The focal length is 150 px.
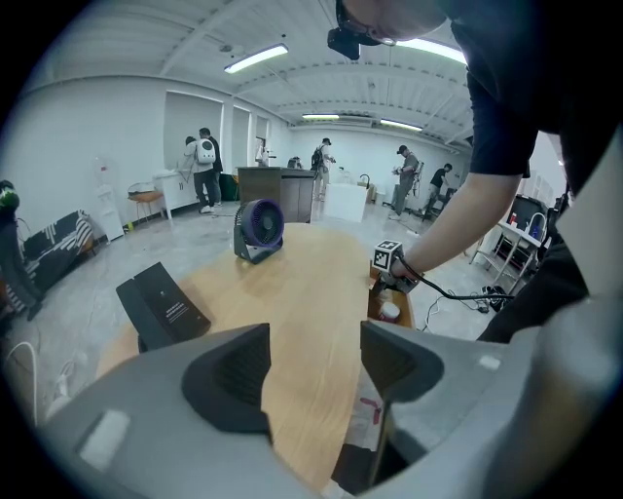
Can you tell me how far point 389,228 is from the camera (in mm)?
2475

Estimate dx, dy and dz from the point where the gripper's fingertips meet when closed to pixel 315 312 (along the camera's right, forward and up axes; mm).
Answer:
(-2, 206, -82)

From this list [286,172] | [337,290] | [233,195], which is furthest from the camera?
[233,195]

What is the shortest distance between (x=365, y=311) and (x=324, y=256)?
25.0 centimetres

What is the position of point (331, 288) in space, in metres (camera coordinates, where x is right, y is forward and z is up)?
(0.049, 0.387, -0.099)

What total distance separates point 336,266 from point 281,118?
5984mm

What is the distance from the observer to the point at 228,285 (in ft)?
1.162

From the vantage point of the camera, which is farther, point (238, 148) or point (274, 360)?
point (238, 148)

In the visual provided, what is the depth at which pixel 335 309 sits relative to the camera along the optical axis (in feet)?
1.078

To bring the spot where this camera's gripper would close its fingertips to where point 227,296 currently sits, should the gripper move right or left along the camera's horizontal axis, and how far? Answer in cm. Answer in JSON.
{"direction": "left", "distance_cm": 21.7}

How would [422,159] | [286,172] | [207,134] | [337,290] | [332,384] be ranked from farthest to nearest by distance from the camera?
[422,159] → [207,134] → [286,172] → [337,290] → [332,384]

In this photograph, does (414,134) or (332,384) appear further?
(414,134)

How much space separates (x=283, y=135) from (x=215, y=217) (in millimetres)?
4495

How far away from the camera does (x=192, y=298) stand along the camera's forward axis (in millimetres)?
293

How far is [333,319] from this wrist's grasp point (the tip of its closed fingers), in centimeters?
21.9

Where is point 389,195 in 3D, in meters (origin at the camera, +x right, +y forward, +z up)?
(2.678, 4.621, 1.994)

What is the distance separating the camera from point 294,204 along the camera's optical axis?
4.615ft

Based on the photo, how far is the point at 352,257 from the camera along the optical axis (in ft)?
1.781

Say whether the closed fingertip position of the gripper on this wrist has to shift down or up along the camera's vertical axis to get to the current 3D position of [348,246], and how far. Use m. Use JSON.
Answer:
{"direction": "up", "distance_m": 0.080}

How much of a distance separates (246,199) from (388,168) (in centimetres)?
488.2

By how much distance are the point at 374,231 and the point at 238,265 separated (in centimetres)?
218.8

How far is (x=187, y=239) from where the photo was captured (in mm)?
1428

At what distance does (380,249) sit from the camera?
1.399 feet

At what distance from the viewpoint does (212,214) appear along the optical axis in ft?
7.263

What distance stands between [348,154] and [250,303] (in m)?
5.550

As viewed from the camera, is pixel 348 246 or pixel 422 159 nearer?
pixel 348 246

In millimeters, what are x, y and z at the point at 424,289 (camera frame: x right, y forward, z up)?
(978, 1088, -331)
